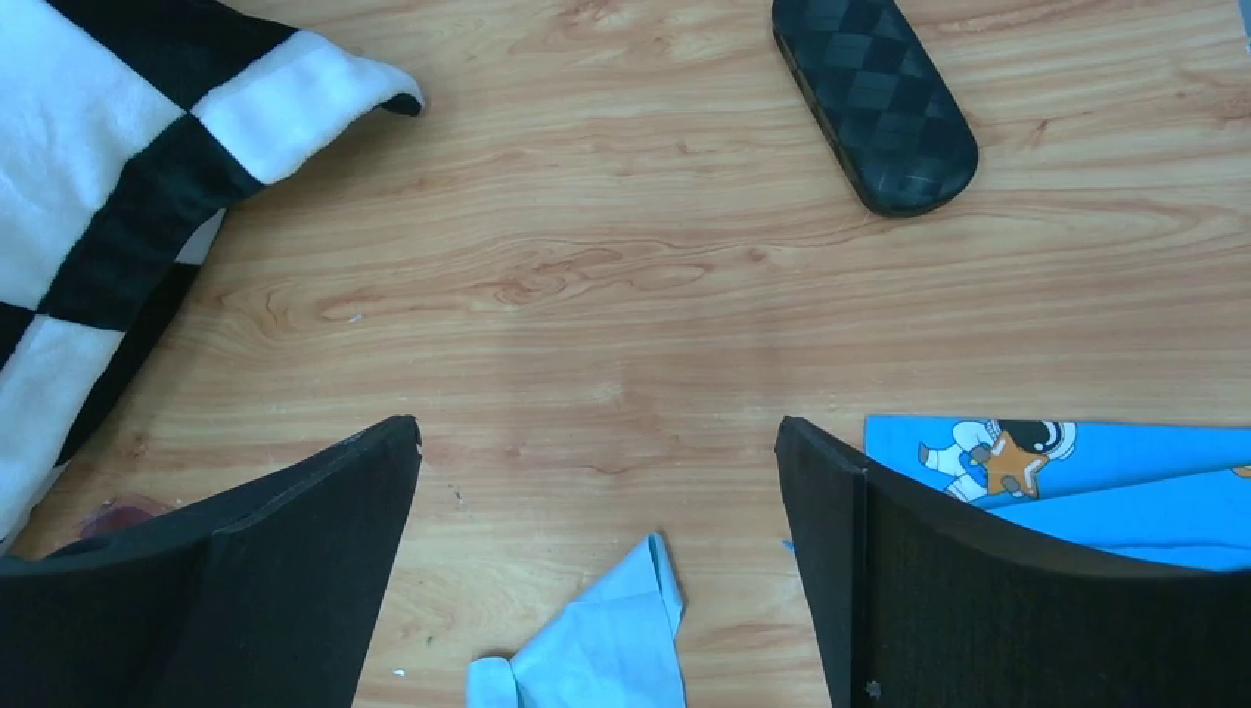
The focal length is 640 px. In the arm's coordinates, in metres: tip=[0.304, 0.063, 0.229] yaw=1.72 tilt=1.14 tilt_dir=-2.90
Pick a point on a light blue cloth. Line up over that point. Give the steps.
Light blue cloth: at (596, 663)
Going straight down, the gripper lands at: (689, 482)
Error right in the image ≈ -0.051 m
Error up in the image ≈ -0.093 m
Image right, in the arm's axes = (cos(yaw), sin(yaw)) = (cos(1.72), sin(1.72)) = (-0.149, 0.989)
Image up, in the arm's axes = (-sin(yaw), cos(yaw)) = (-0.989, -0.149)
Move = error right * image right + error up * image up = -0.051 * (-0.149, 0.989) + (-0.093) * (-0.989, -0.149) = (0.100, -0.037) m
Goal = tip + move = (0.304, 0.063) + (0.100, -0.037) = (0.404, 0.026) m
Length of the move = sqrt(0.100^2 + (-0.037)^2) = 0.107 m
Lined up to begin with (within 0.02 m)? 0.107 >= 0.02, so no
